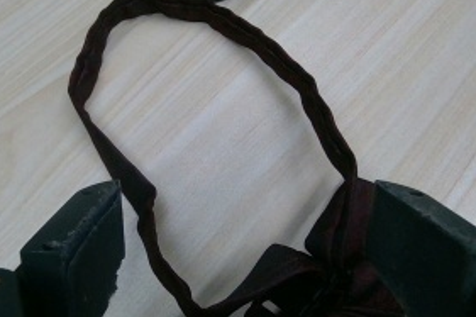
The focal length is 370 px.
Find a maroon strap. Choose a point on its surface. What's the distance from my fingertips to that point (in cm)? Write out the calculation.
Where the fingertips would meet: pixel (245, 206), depth ≈ 11.4 cm
Maroon strap: pixel (324, 287), depth ≈ 11.6 cm
Forward = object depth - fingertip depth = 11.6 - 11.4 = 0.2 cm
Right of the fingertips ≈ 2.5 cm
Down from the fingertips ≈ 2.6 cm
Straight-line distance = sqrt(forward^2 + right^2 + down^2) = sqrt(0.2^2 + 2.5^2 + 2.6^2) = 3.6 cm
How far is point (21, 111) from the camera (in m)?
0.180
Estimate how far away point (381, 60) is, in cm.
17.2
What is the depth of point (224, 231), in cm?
14.7
